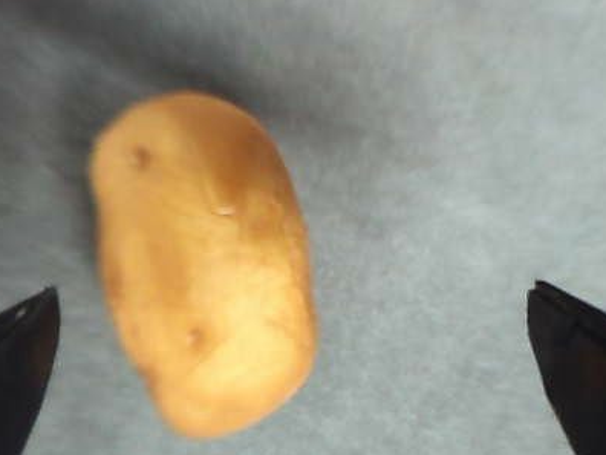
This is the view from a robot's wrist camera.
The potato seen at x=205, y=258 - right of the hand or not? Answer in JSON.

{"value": false}

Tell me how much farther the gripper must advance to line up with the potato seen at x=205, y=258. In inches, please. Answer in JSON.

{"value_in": 1.6}

